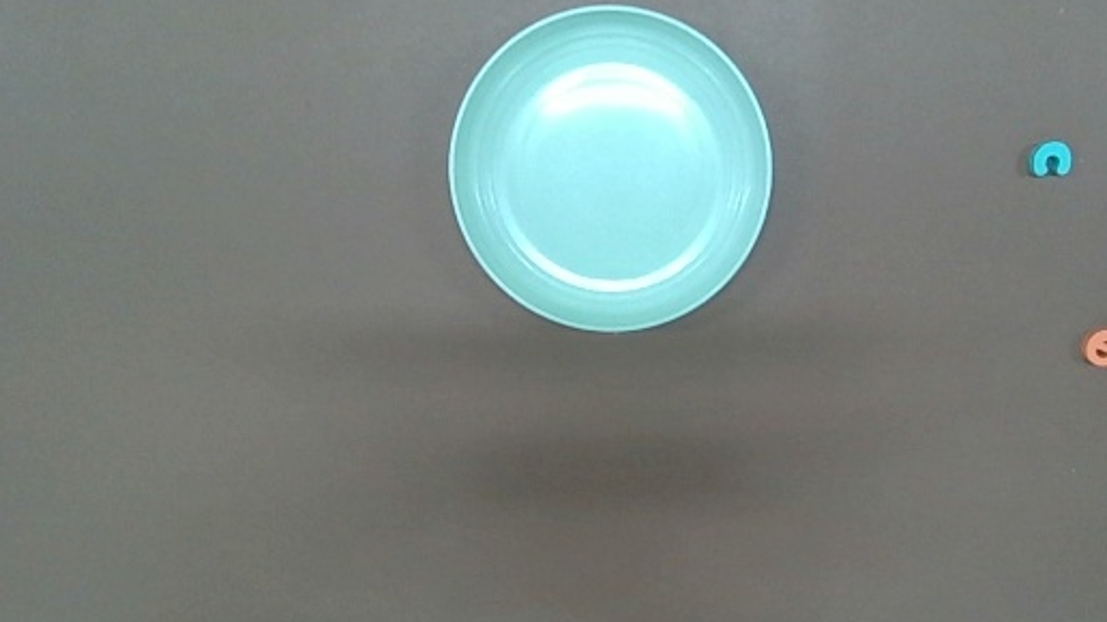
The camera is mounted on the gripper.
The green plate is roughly 197 mm across.
